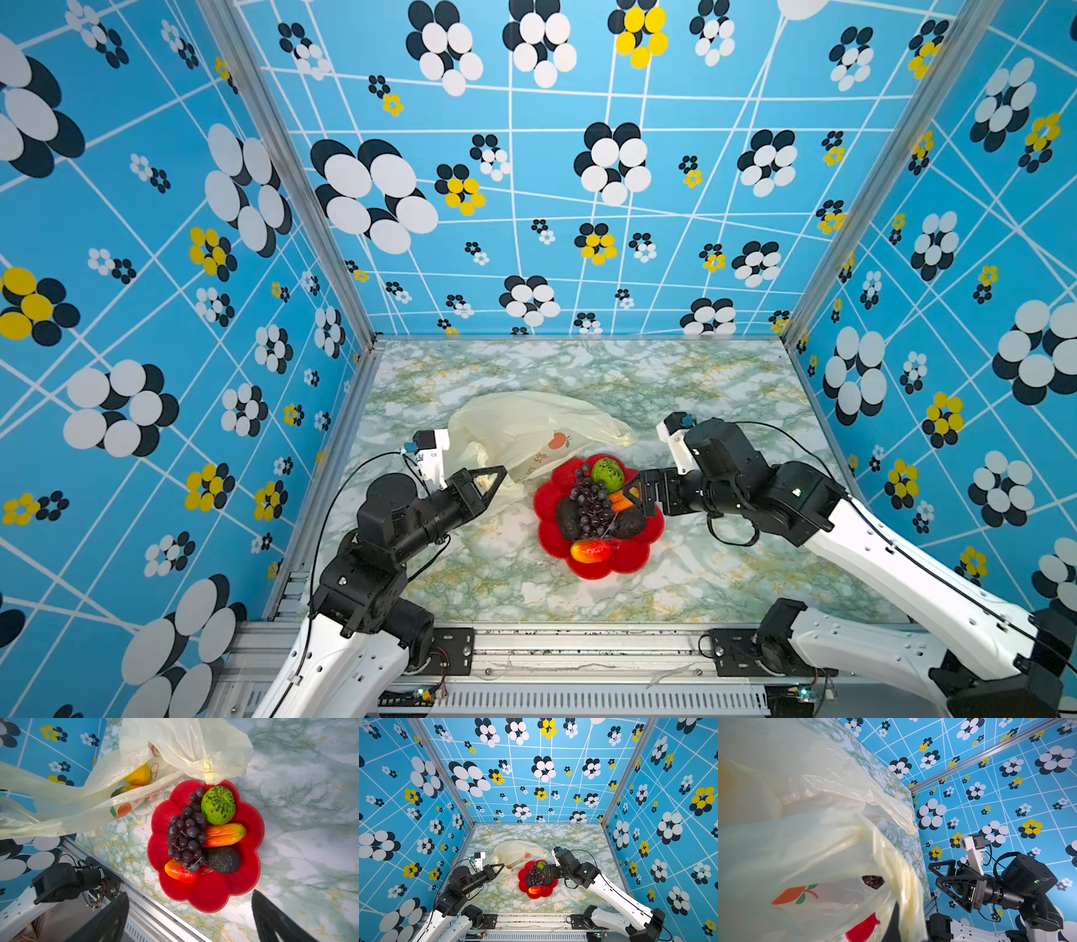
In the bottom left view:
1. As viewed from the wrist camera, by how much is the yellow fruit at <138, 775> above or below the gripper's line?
In the eye-in-hand camera, the up/down gap between the gripper's aim and the yellow fruit at <138, 775> is 2.0 inches up.
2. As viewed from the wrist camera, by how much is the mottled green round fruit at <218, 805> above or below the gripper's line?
In the eye-in-hand camera, the up/down gap between the gripper's aim and the mottled green round fruit at <218, 805> is 0.8 inches up.
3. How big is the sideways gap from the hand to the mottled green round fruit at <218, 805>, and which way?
Relative to the jaws, the side-to-side position of the mottled green round fruit at <218, 805> is 2.1 inches to the right.
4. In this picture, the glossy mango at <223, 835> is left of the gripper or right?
In the photo, the glossy mango at <223, 835> is found to the right of the gripper.
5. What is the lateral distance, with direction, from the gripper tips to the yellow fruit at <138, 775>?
Measured sideways from the fingers, the position of the yellow fruit at <138, 775> is 5.6 inches to the left.
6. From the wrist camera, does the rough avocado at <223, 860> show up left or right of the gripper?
To bring the tool in line with the rough avocado at <223, 860>, nudge it right.
